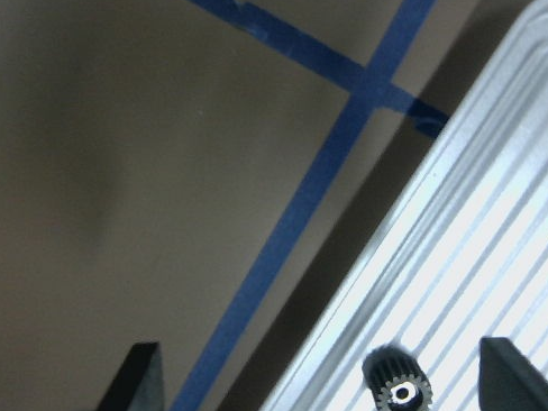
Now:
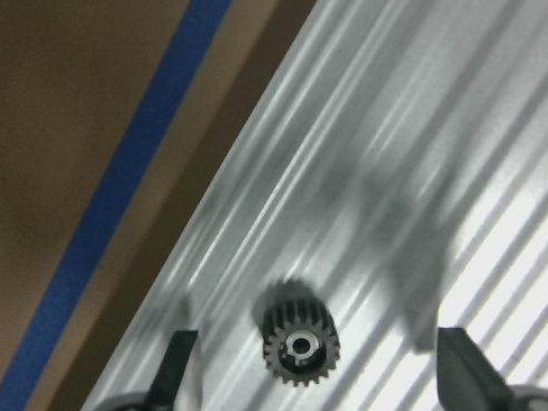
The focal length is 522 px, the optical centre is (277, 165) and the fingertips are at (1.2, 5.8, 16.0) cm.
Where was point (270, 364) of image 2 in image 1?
[380, 408]
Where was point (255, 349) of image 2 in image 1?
[363, 395]
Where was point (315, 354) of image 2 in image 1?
[413, 399]
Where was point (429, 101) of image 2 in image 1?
[499, 214]
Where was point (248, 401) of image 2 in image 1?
out of view
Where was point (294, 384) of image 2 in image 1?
out of view
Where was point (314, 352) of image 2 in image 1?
[412, 397]
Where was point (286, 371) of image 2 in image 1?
out of view
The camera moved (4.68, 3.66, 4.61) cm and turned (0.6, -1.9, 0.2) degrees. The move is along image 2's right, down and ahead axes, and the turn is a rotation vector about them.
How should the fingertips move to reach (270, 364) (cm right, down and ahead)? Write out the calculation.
Same point in image 1: (380, 408)
Lens distortion: small
Corrected for the turn = (380, 408) rotated by (-0.6, 1.9, -0.2) degrees = (400, 416)
Disparity in x = 400 − 270 = 130 px
Pixels from centre = 400 − 277 = 123 px
Depth = (focal length × move right − pixels from centre × move ahead) ÷ disparity = (522 × 4.68 − 123 × 4.61) ÷ 130 = (2442.96 − 567.03) ÷ 130 = 1875.93 ÷ 130 = 14.4 cm
Right of the camera = (x − centre x) × depth ÷ focal length = (270 − 277) × 14.4 ÷ 522 = -0.2 cm
Down from the camera = (y − centre y) × depth ÷ focal length = (364 − 165) × 14.4 ÷ 522 = 5.5 cm
From the fingertips = (right, down, depth) − fingertips = (-0.2, 5.5, 14.4) − (1.2, 5.8, 16.0) = (-1.4, -0.3, -1.6) cm
Between the fingers? yes
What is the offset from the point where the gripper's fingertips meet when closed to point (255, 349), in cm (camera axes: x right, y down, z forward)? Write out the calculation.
Same point in image 1: (363, 395)
Lens distortion: small
Corrected for the turn = (363, 395) rotated by (-0.6, 1.9, -0.2) degrees = (382, 403)
Disparity in x = 382 − 255 = 127 px
Pixels from centre = 382 − 277 = 105 px
Depth = (focal length × move right − pixels from centre × move ahead) ÷ disparity = (522 × 4.68 − 105 × 4.61) ÷ 127 = (2442.96 − 484.05) ÷ 127 = 1958.91 ÷ 127 = 15.4 cm
Right of the camera = (x − centre x) × depth ÷ focal length = (255 − 277) × 15.4 ÷ 522 = -0.6 cm
Down from the camera = (y − centre y) × depth ÷ focal length = (349 − 165) × 15.4 ÷ 522 = 5.4 cm
From the fingertips = (right, down, depth) − fingertips = (-0.6, 5.4, 15.4) − (1.2, 5.8, 16.0) = (-1.8, -0.4, -0.6) cm
Between the fingers? yes
